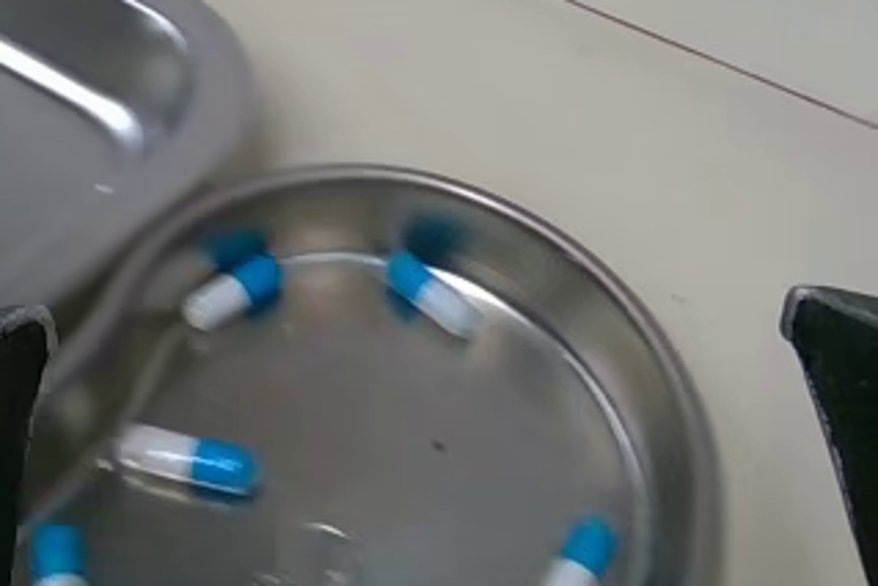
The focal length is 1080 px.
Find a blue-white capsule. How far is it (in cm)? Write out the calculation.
Position in the image: (213, 466)
Edge pixels: (120, 443), (253, 476)
Apparent size = √((253 - 120)² + (476 - 443)²) = 137 px
Real size ≈ 2.4 cm
Depth = focal length × real size / apparent size = 1080 × 2.4 / 137 = 18.9 cm
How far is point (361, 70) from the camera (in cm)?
26.1
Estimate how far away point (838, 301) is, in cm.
9.4
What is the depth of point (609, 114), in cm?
25.5
